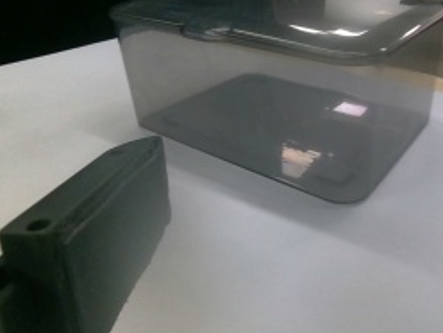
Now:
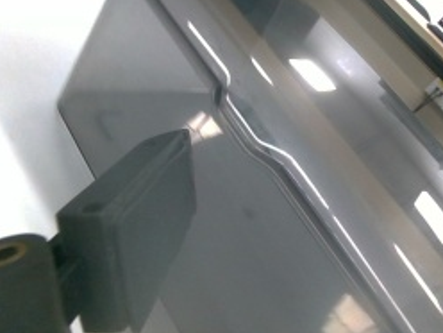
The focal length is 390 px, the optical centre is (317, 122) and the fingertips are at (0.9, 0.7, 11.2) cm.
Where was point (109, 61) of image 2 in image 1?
[144, 80]
